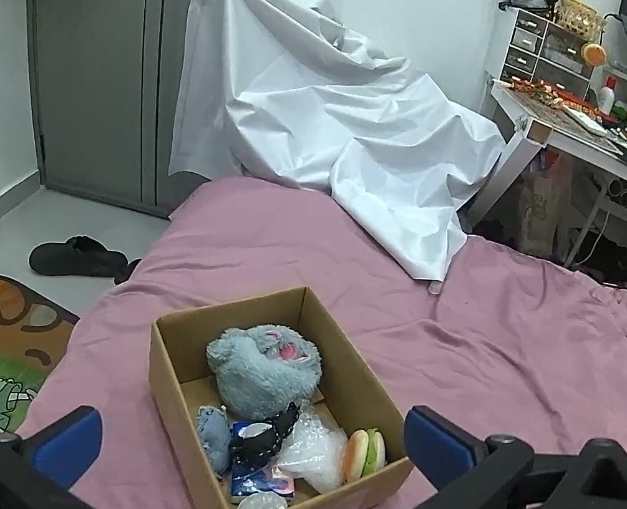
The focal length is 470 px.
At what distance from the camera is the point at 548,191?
1.009 metres

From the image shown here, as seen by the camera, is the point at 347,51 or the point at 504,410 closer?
the point at 504,410

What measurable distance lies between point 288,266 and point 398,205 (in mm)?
282

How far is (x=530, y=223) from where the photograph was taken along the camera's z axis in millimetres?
1051

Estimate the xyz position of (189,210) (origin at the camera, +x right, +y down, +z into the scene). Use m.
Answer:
(-0.188, -0.069, 0.691)

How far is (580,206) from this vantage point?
104.6cm

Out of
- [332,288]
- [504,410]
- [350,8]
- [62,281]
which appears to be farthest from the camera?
[62,281]

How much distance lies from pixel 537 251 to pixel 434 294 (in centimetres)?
60.2

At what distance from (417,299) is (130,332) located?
36.2cm

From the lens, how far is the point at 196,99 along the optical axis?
85.6 centimetres

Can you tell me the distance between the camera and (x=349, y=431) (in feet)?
1.339

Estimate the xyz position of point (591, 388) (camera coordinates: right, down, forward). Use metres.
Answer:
(0.377, 0.166, 0.521)

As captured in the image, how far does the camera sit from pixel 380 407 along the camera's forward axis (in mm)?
359

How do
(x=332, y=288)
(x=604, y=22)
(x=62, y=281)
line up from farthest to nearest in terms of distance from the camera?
(x=62, y=281) → (x=604, y=22) → (x=332, y=288)

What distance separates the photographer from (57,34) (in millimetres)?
1197

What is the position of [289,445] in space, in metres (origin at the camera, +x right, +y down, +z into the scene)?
(-0.017, 0.152, 0.350)

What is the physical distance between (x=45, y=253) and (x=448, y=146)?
3.495 ft

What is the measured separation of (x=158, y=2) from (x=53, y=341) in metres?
0.949

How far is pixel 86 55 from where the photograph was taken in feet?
4.013

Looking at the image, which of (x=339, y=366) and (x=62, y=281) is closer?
(x=339, y=366)

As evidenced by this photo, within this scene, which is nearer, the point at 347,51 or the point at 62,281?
the point at 347,51

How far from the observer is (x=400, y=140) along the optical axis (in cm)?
85.5

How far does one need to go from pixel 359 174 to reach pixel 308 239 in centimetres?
20.3
